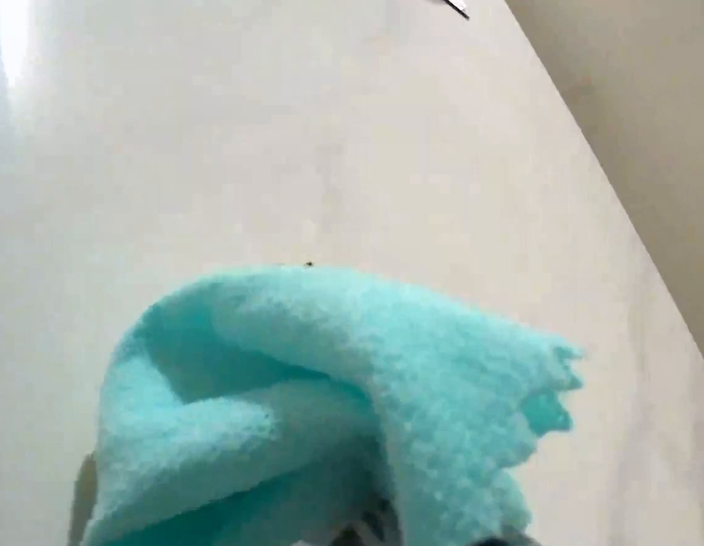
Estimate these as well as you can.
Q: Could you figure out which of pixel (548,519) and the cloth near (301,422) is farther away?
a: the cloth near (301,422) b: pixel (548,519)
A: b: pixel (548,519)
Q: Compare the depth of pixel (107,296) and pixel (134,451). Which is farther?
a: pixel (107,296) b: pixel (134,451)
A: a: pixel (107,296)
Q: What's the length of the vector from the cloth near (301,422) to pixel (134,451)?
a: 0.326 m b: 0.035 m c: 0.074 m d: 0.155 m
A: b: 0.035 m
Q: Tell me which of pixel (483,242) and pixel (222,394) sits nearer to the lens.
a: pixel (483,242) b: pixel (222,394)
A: b: pixel (222,394)
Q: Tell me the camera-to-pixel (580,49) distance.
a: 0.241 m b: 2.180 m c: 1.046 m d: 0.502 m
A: c: 1.046 m
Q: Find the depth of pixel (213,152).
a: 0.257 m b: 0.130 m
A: a: 0.257 m
